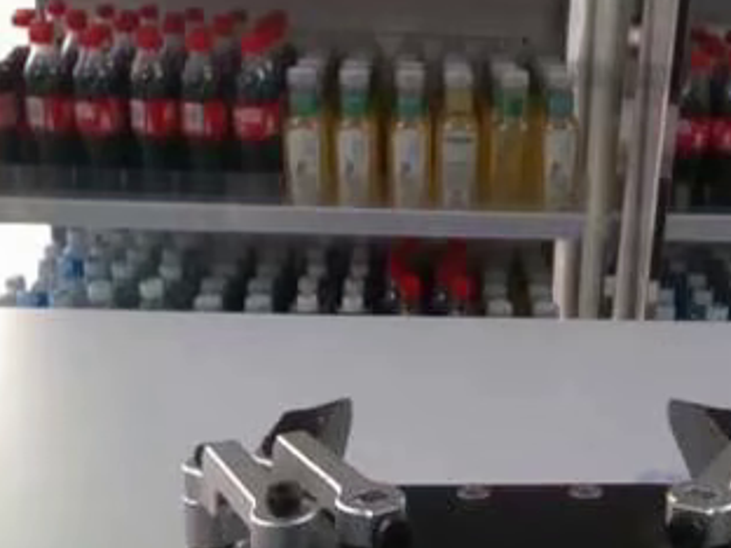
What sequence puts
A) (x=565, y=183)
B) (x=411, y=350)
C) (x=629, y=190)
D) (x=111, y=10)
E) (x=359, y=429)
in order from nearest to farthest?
1. (x=359, y=429)
2. (x=411, y=350)
3. (x=629, y=190)
4. (x=565, y=183)
5. (x=111, y=10)

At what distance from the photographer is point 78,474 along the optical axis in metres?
0.42

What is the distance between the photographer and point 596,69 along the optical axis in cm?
103.5

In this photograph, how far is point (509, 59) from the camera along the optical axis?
1.16 metres

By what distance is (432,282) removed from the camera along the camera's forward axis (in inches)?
47.94

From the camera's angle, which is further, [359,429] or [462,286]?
[462,286]

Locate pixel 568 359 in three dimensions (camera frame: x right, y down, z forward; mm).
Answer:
(141, 59, 526)

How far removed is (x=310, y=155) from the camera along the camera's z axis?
1.09m

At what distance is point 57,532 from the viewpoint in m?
0.38

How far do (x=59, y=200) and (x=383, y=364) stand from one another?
2.487 feet

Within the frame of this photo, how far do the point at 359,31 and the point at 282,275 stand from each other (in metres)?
0.45

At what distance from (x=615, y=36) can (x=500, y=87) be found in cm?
17.2

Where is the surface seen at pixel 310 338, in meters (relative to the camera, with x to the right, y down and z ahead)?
(-0.037, 0.045, 0.562)

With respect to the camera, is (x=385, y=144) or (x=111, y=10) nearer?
(x=385, y=144)

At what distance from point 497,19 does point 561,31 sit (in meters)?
0.12

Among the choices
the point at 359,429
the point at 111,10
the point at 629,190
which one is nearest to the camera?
the point at 359,429

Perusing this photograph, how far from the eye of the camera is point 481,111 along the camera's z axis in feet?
3.61

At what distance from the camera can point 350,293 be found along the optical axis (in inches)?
47.07

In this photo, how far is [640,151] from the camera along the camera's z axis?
94.5 centimetres

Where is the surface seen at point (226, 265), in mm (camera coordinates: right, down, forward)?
(-223, -15, 1311)

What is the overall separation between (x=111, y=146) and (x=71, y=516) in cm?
80.7

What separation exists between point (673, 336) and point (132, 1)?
115.9 cm

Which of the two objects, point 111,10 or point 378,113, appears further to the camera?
point 111,10
